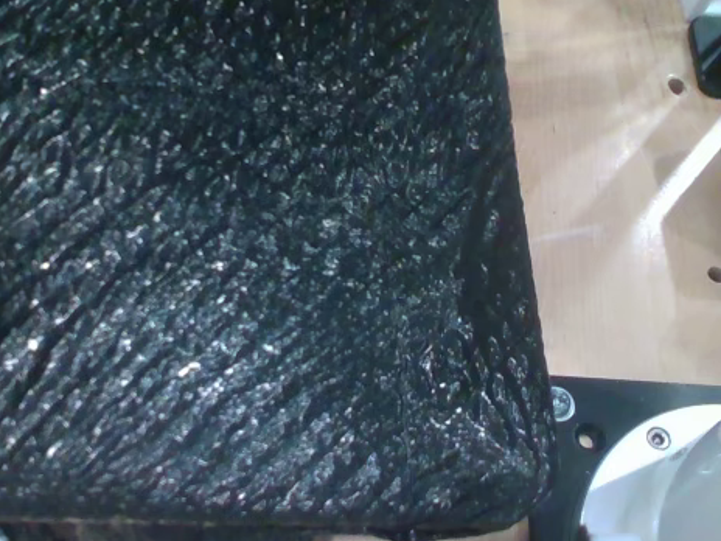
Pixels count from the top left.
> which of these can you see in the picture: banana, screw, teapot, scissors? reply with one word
screw
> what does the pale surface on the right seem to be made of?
it looks like it's made of light wood.
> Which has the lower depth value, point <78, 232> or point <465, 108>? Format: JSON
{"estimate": "point <78, 232>"}
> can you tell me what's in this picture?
a shiny, wrinkled black sheet or pad covers most of the view, with a pale surface to its right and part of a round white piece on a black plate in the bottom right corner.
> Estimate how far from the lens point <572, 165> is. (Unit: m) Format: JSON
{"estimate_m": 0.428}
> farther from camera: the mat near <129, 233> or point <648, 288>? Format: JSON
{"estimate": "point <648, 288>"}
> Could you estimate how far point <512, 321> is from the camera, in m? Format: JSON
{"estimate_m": 0.280}
